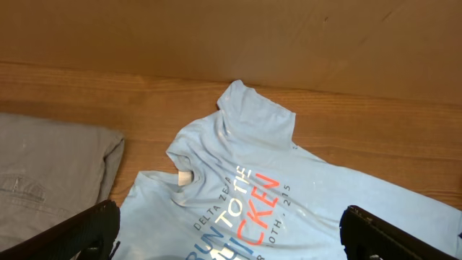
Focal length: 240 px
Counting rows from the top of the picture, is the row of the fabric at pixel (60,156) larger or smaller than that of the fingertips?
smaller
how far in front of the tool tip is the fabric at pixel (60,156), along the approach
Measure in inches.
10.1
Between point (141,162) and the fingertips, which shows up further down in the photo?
the fingertips
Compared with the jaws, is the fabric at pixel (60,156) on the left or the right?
left
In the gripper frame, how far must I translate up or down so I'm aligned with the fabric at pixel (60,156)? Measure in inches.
5.4 down
